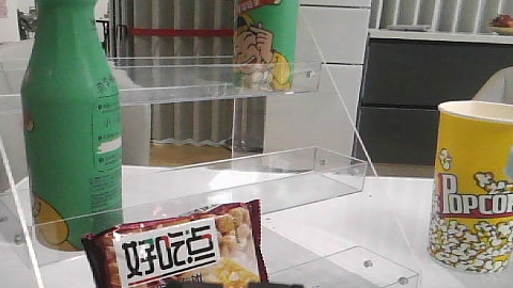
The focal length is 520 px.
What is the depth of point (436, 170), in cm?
59.7
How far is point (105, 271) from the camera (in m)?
0.343
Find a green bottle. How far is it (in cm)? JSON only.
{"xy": [70, 91], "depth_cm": 34.0}
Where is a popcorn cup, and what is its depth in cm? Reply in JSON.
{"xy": [478, 206], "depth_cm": 55.9}
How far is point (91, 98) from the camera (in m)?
0.346
